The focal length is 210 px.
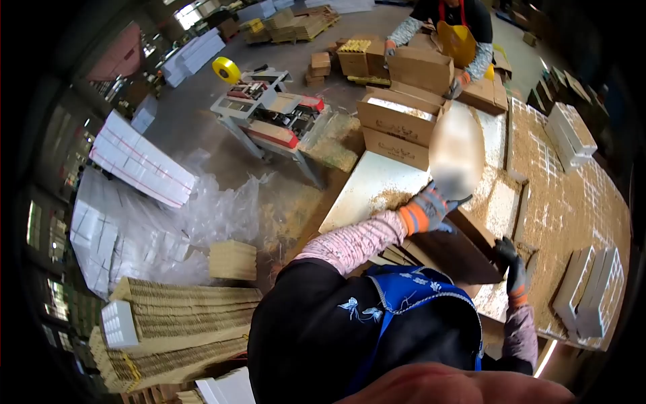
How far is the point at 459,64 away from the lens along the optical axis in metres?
0.81

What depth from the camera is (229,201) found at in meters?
1.81

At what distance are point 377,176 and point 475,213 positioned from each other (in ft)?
1.48

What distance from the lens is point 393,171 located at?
85.8 centimetres

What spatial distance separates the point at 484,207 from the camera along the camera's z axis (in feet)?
2.26

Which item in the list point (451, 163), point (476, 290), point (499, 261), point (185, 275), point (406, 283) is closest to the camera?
point (406, 283)

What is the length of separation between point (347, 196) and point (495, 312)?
0.81 metres

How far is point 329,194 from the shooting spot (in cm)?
162.5

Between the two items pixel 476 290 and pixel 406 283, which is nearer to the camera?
pixel 406 283

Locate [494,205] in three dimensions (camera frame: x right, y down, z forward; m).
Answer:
(0.696, 0.026, 0.684)

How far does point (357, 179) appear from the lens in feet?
2.92

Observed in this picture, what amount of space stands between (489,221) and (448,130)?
0.48 m

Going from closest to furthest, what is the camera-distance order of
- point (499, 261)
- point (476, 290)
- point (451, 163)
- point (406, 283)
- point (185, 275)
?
point (406, 283), point (499, 261), point (476, 290), point (451, 163), point (185, 275)

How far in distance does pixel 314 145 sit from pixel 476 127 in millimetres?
887

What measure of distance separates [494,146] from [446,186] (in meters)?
0.36

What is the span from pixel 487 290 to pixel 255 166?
206.1 cm

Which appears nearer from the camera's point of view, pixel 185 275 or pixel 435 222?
pixel 435 222

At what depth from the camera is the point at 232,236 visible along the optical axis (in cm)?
168.5

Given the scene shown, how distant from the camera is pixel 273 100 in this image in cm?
107.0

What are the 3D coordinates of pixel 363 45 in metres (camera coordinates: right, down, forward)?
(0.329, -1.612, 1.714)

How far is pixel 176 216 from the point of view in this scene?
70.31 inches

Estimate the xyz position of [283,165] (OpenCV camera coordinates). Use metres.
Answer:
(-0.464, -0.320, 1.919)
